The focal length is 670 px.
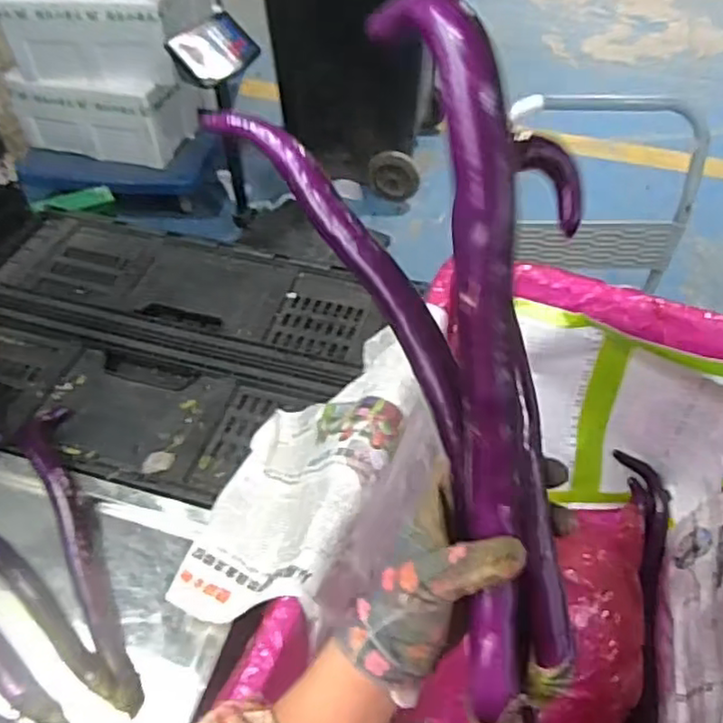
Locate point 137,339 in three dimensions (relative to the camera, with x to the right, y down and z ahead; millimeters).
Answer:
(-282, -28, 851)

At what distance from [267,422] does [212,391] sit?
3.29 inches

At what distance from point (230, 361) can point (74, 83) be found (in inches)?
57.89

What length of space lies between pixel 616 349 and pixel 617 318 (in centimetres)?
4.8

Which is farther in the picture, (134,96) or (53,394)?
(134,96)

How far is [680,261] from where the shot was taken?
2.011 m

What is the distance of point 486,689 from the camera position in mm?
351

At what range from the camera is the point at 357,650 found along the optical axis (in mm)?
367

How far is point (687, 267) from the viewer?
201.0 cm

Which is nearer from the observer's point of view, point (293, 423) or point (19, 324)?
point (293, 423)

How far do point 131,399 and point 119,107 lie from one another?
1.419 m

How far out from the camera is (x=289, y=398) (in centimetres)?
78.6

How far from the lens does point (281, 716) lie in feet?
1.212

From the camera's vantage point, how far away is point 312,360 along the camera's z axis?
0.824 meters

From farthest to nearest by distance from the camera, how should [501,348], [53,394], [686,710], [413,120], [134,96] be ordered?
[413,120] > [134,96] > [53,394] > [686,710] > [501,348]

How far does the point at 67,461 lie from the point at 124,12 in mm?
1486

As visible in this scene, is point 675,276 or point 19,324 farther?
point 675,276

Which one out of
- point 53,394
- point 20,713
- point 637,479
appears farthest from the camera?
point 637,479

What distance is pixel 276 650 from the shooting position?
492 millimetres

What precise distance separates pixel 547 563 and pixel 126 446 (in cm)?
52.2

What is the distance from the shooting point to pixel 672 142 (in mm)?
2239

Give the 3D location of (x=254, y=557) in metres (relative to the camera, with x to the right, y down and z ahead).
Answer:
(-0.100, 0.184, 0.628)

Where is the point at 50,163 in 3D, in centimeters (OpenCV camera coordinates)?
(-90.1, -57.4, 196.6)
